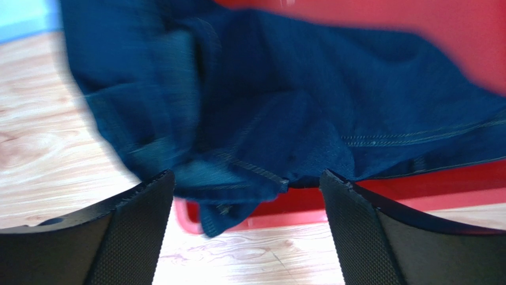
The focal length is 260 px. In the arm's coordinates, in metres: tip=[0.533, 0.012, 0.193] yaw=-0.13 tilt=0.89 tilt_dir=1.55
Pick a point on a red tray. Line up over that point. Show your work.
Red tray: pixel (416, 184)
Going straight down, the gripper lands at: (256, 165)
Error right in the picture ≈ 0.147 m
Error up in the picture ≈ -0.026 m
Picture right, in the arm's axes = (cos(yaw), sin(yaw)) = (cos(-0.13), sin(-0.13)) = (0.992, -0.130)
Picture up, in the arm's axes = (-sin(yaw), cos(yaw)) = (0.130, 0.992)
Move = error right * picture right + error up * picture up = 0.147 * (0.992, -0.130) + (-0.026) * (0.130, 0.992) = (0.142, -0.045) m
Goal = tip + move = (0.533, 0.012) + (0.142, -0.045) = (0.675, -0.033) m
Length of the move = sqrt(0.142^2 + (-0.045)^2) = 0.149 m
Already lined up (within 0.02 m)? 0.149 >= 0.02, so no
